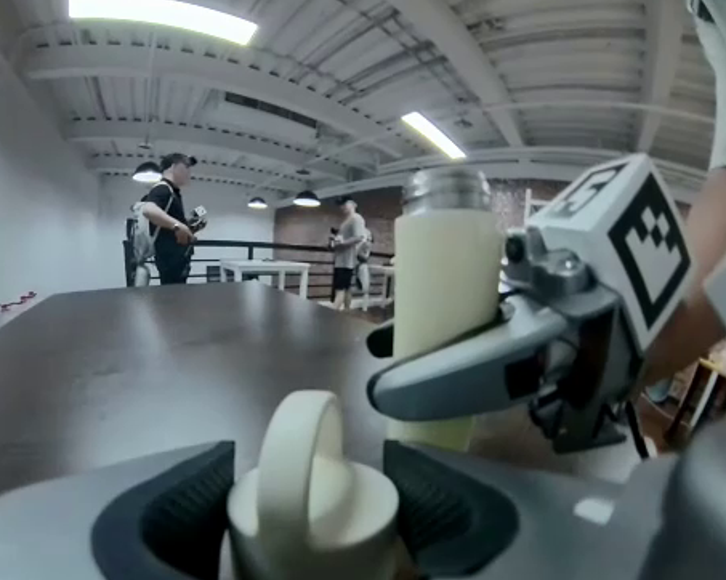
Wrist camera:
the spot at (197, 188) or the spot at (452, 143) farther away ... the spot at (197, 188)
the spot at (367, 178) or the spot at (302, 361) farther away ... the spot at (367, 178)
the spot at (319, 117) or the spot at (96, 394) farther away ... the spot at (319, 117)
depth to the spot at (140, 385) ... 0.17m
